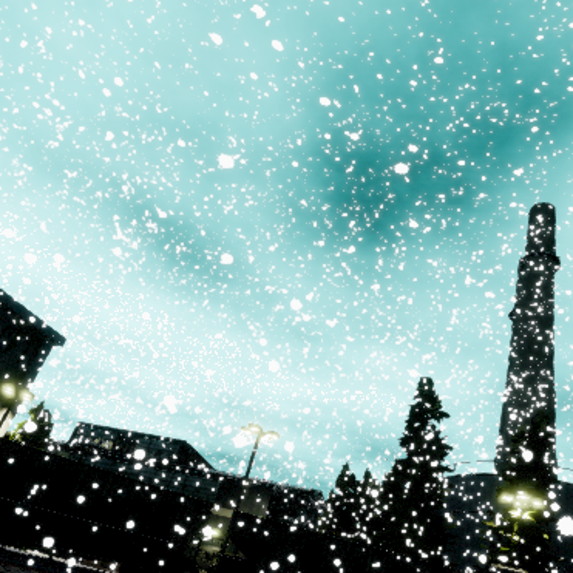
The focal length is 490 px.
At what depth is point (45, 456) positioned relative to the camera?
21.8 meters

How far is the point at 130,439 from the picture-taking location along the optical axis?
4183 cm

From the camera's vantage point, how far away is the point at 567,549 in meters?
30.9

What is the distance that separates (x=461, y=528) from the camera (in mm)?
35726

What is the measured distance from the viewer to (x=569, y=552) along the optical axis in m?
30.7

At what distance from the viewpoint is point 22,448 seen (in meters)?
21.6

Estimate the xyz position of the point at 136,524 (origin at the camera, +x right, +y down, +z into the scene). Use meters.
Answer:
(-6.70, 11.05, 22.00)

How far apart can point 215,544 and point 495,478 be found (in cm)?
2197

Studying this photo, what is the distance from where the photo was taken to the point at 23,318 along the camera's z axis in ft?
131

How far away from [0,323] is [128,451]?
13574 mm

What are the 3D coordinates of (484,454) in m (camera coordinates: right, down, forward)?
(4.99, 4.29, 11.39)

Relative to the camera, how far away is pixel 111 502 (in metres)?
22.0

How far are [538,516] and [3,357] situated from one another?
39607 millimetres

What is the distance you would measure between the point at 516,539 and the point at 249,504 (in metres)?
17.4

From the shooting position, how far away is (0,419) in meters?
38.5

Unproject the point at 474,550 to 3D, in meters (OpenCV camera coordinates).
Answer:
(14.45, 20.38, 33.75)

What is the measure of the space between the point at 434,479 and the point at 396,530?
16.2 feet
